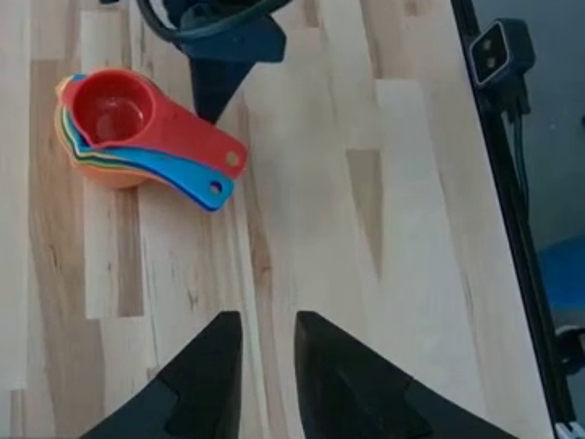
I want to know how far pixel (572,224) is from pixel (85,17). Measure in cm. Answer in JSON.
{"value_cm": 140.9}
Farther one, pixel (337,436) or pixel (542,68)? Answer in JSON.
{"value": "pixel (542,68)"}
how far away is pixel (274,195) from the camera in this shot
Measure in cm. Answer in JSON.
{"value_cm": 45.1}
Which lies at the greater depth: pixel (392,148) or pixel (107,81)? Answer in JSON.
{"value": "pixel (392,148)"}
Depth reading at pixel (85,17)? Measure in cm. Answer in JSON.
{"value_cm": 46.6}
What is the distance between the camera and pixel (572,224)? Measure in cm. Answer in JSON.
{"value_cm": 150.4}
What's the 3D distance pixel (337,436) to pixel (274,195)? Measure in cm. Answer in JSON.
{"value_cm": 37.7}
